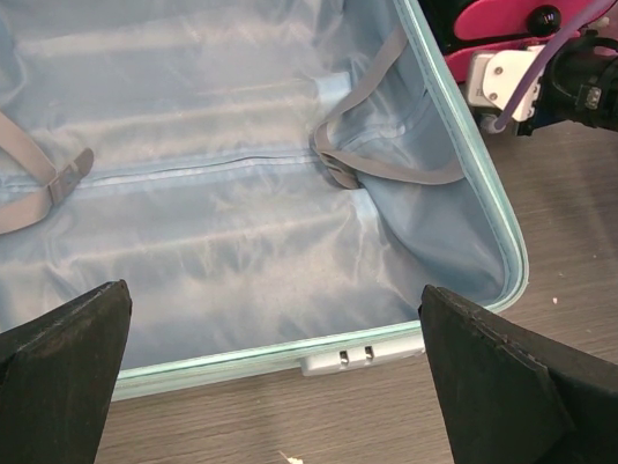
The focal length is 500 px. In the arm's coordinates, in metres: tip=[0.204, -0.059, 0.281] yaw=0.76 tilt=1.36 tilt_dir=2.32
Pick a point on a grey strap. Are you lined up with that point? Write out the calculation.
Grey strap: at (342, 162)
Where the gripper would land if lowered vertically: (250, 419)
Error right in the image ≈ 0.078 m
Error up in the image ≈ 0.225 m
Image right, in the arm's axes = (cos(yaw), sin(yaw)) = (cos(0.76), sin(0.76)) = (0.725, 0.689)
Image up, in the arm's axes = (-sin(yaw), cos(yaw)) = (-0.689, 0.725)
Move = error right × image right + error up × image up = 0.078 × (0.725, 0.689) + 0.225 × (-0.689, 0.725) = (-0.098, 0.217) m
Goal = tip + move = (0.204, -0.059) + (-0.098, 0.217) = (0.106, 0.158) m
Distance to move = √((-0.098)² + 0.217²) = 0.238 m
Lined up (within 0.02 m)? 0.238 ≥ 0.02, so no
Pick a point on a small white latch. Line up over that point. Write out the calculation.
Small white latch: at (356, 358)
Where the gripper would land if lowered vertically: (250, 419)
Error right in the image ≈ 0.064 m
Error up in the image ≈ 0.025 m
Image right, in the arm's axes = (cos(yaw), sin(yaw)) = (cos(0.76), sin(0.76)) = (0.725, 0.689)
Image up, in the arm's axes = (-sin(yaw), cos(yaw)) = (-0.689, 0.725)
Move = error right × image right + error up × image up = 0.064 × (0.725, 0.689) + 0.025 × (-0.689, 0.725) = (0.029, 0.062) m
Goal = tip + move = (0.204, -0.059) + (0.029, 0.062) = (0.233, 0.003) m
Distance to move = √(0.029² + 0.062²) = 0.068 m
Already lined up (within 0.02 m)? 0.068 ≥ 0.02, so no
